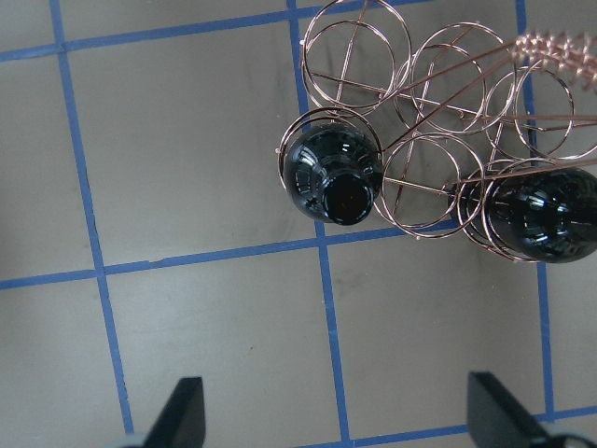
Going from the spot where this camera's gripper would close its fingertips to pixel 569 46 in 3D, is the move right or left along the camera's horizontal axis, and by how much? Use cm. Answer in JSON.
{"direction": "right", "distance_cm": 8.0}

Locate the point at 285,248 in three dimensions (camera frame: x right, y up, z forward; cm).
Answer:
(-1.6, -2.7, 46.9)

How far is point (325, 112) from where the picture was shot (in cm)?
44.8

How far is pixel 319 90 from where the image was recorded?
42.5 centimetres

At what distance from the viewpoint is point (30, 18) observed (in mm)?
439

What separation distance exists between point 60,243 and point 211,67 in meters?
0.25

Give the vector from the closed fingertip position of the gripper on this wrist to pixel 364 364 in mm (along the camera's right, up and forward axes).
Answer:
(59, -99, 324)

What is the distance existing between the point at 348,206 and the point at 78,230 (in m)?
0.36

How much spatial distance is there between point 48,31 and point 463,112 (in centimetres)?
43.3

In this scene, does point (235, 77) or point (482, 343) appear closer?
point (235, 77)

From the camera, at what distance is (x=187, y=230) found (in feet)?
1.53

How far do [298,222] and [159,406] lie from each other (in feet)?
0.86

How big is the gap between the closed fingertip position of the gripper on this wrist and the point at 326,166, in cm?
14.4

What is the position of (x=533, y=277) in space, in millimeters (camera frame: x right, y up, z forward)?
(254, -58, 474)

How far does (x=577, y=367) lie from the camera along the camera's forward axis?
1.595ft

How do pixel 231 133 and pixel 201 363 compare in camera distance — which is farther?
pixel 201 363

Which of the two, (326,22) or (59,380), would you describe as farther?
(59,380)

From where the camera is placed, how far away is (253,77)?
44.7 cm

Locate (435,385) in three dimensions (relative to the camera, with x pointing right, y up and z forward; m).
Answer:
(0.151, -0.182, 0.488)

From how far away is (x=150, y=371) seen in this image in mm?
485

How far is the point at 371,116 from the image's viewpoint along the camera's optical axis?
1.484 feet

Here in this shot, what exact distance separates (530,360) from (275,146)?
0.37 metres

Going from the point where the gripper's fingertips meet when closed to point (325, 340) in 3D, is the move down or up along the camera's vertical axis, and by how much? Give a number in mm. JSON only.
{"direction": "down", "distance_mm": 71}

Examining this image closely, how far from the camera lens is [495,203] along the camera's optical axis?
1.124 ft

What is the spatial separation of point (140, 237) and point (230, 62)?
20.8cm
